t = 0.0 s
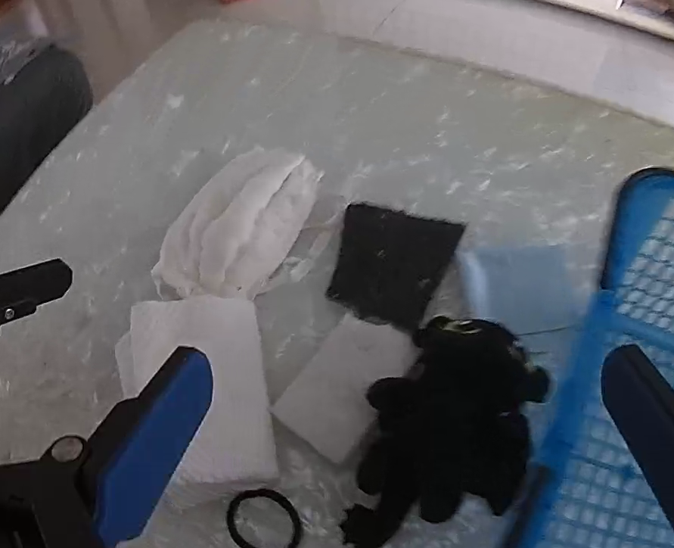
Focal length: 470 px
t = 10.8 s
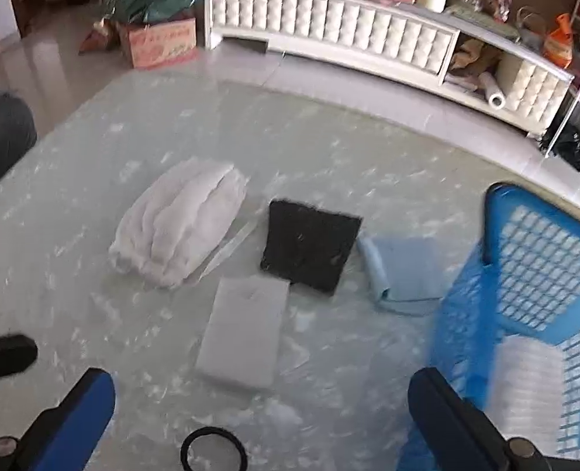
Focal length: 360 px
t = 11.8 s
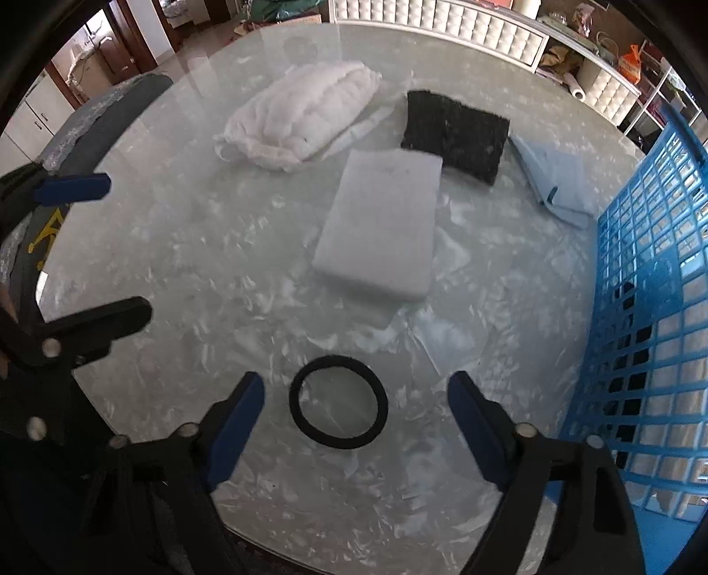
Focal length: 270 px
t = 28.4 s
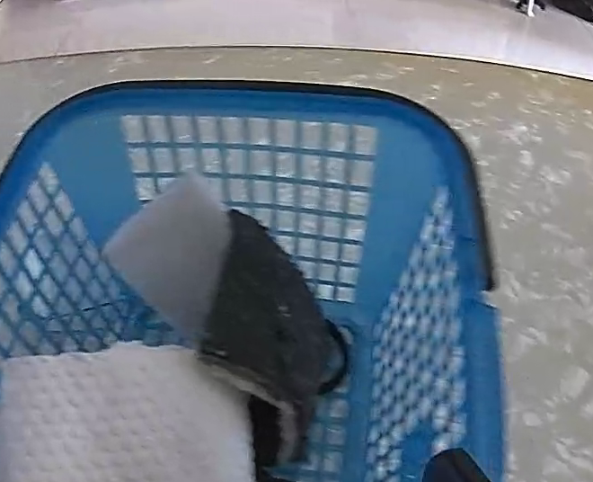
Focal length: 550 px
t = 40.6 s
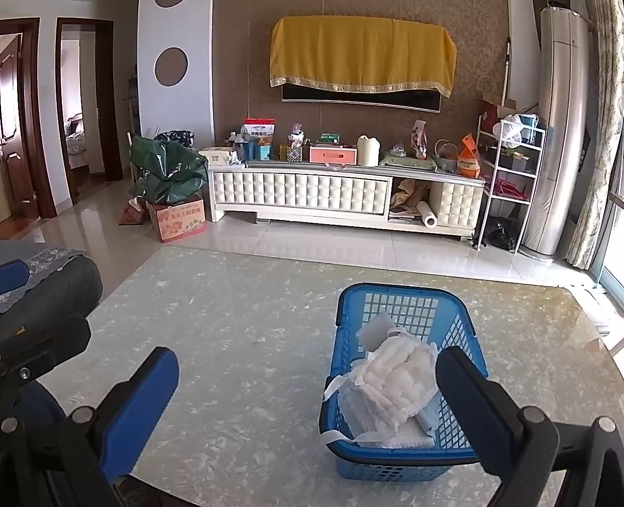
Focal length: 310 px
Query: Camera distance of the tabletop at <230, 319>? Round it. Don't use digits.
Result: fifty-three centimetres
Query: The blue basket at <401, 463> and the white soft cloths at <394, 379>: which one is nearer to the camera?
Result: the blue basket
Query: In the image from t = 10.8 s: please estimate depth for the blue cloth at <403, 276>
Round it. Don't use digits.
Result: thirty-two centimetres
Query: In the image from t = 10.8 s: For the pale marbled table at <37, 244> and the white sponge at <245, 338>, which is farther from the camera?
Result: the pale marbled table
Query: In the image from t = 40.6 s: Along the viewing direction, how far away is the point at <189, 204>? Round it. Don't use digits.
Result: one hundred sixty-six centimetres
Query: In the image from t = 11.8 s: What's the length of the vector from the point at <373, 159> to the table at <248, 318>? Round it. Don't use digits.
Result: eleven centimetres
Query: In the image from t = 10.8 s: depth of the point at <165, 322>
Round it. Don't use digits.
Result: twenty-seven centimetres
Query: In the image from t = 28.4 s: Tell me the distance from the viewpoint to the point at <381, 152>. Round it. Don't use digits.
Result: twenty-three centimetres
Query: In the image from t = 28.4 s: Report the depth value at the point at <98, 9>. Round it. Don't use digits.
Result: one hundred forty centimetres
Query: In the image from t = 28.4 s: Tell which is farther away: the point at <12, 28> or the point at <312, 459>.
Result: the point at <12, 28>
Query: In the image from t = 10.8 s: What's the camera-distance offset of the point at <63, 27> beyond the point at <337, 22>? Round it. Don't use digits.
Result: sixty centimetres
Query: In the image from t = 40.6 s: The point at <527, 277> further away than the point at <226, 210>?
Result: no
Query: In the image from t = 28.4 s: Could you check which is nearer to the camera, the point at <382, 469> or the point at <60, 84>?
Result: the point at <382, 469>
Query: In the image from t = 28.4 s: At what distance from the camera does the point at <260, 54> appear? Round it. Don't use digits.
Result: forty-eight centimetres
